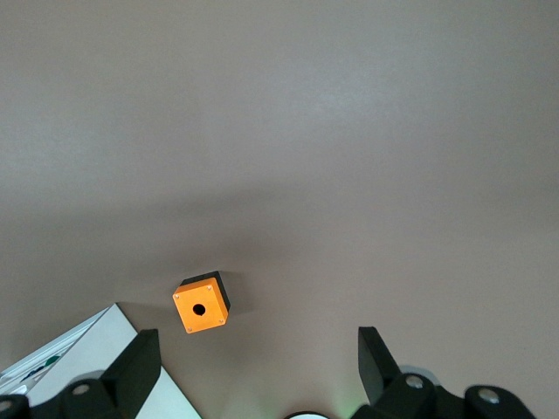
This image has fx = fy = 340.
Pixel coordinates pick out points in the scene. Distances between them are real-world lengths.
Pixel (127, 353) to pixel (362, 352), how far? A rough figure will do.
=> 4 in
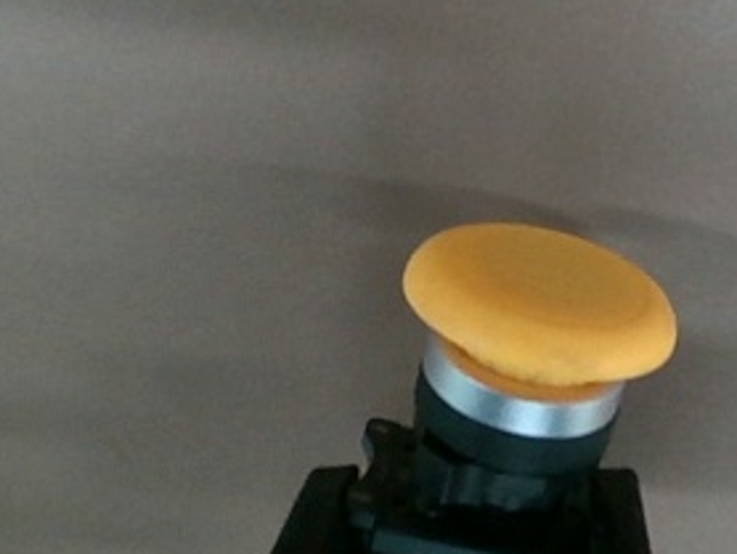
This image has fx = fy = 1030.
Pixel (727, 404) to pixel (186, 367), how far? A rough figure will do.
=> 4 in
